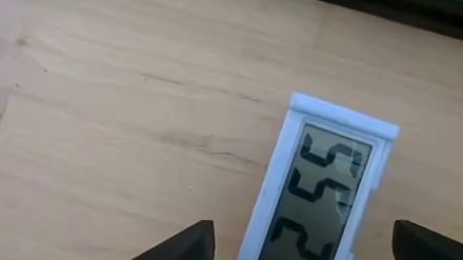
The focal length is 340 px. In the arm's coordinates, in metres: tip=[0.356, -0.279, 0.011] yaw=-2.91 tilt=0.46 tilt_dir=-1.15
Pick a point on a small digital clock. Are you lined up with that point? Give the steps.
Small digital clock: at (318, 203)
Spot straight below the gripper: (302, 232)
Gap right in the image ≈ 0.004 m
Gap up in the image ≈ 0.009 m
Image right, in the arm's axes = (cos(yaw), sin(yaw)) = (cos(-2.91), sin(-2.91)) = (-0.973, -0.230)
Image up, in the arm's axes = (-sin(yaw), cos(yaw)) = (0.230, -0.973)
Move = gap right * image right + gap up * image up = 0.004 * (-0.973, -0.230) + 0.009 * (0.230, -0.973) = (-0.002, -0.010) m
New position = tip + move = (0.356, -0.279) + (-0.002, -0.010) = (0.354, -0.289) m
Length of the move = sqrt((-0.002)^2 + (-0.010)^2) = 0.010 m
Lined up (within 0.02 m)? 0.010 < 0.02, so yes
